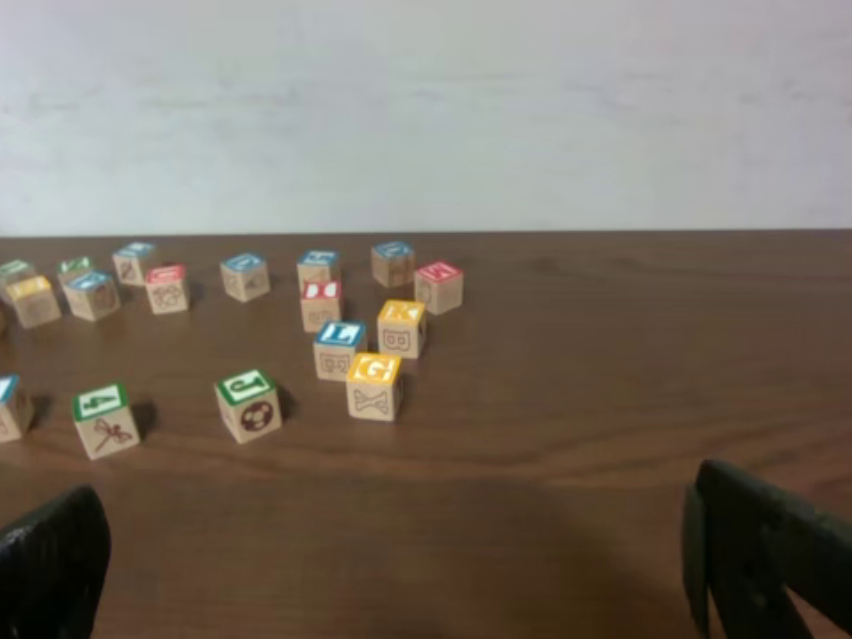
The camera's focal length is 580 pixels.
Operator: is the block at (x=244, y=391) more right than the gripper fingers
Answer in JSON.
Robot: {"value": false}
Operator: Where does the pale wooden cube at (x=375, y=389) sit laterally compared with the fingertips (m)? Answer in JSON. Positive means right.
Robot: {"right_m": -0.006}
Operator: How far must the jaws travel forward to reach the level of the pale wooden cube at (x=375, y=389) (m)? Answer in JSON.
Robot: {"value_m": 0.225}
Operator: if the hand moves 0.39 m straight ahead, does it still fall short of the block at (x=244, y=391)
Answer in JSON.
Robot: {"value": false}
